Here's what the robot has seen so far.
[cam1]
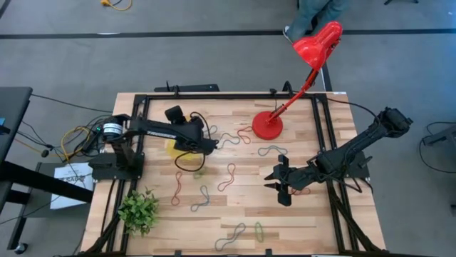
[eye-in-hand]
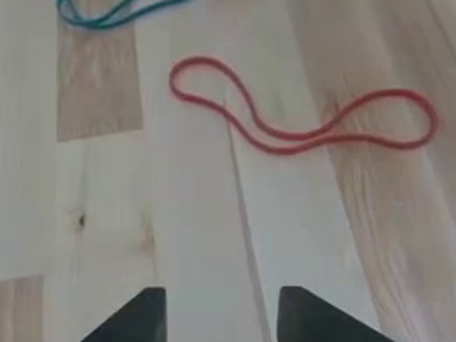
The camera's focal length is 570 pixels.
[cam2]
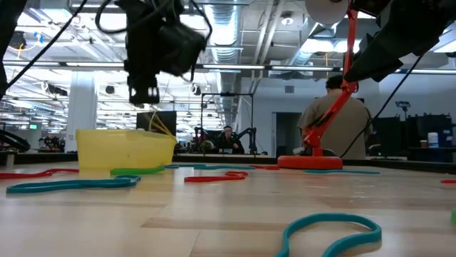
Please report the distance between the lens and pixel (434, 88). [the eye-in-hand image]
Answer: Pixel (434, 88) sits about 299 mm away.
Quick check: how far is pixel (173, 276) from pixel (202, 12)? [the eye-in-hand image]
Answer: Straight line: 166 mm.
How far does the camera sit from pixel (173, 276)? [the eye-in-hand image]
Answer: I'd say 248 mm.
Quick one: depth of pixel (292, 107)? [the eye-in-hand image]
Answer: I'd say 297 mm.
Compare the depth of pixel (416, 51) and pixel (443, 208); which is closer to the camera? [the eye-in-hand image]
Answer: Pixel (443, 208) is closer to the camera.
